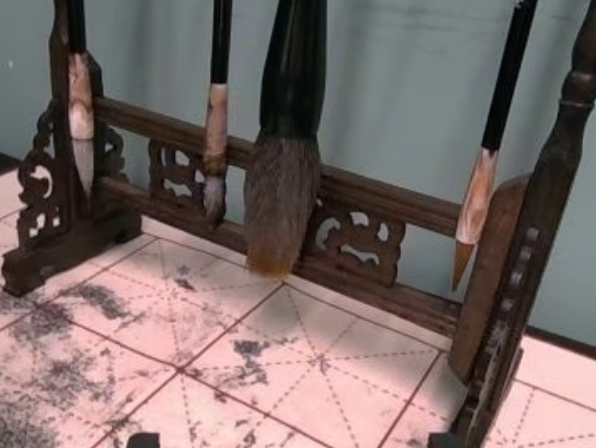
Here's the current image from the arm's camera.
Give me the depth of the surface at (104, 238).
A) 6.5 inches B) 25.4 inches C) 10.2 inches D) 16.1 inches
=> D) 16.1 inches
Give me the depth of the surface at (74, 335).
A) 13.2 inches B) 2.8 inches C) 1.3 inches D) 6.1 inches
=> A) 13.2 inches
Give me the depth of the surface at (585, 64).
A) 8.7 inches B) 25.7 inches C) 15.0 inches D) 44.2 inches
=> A) 8.7 inches
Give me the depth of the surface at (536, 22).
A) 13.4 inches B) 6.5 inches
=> A) 13.4 inches
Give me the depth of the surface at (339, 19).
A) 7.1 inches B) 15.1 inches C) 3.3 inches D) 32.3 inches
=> B) 15.1 inches
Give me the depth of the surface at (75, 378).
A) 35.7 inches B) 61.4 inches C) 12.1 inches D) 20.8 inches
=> C) 12.1 inches
